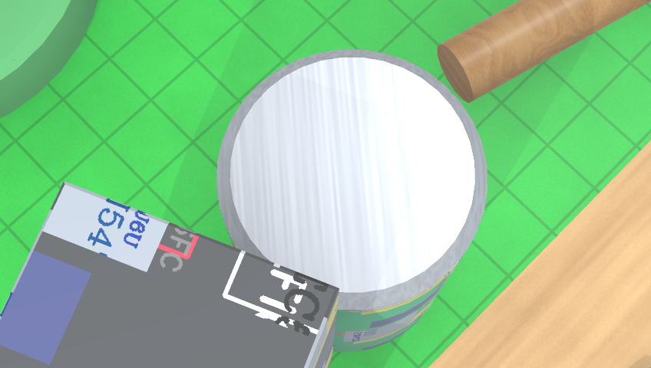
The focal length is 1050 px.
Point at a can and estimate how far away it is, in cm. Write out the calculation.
Location: (355, 185)
Edges: (261, 83), (447, 280)
Size in the image = sqrt((447 - 261)**2 + (280 - 83)**2) = 271 px
True size ~ 7.5 cm
Distance from the camera = focal length * true size / size in the image = 1050 * 7.5 / 271 = 29.1 cm
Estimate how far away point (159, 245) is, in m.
0.232
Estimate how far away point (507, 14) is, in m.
0.389
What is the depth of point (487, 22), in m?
0.390
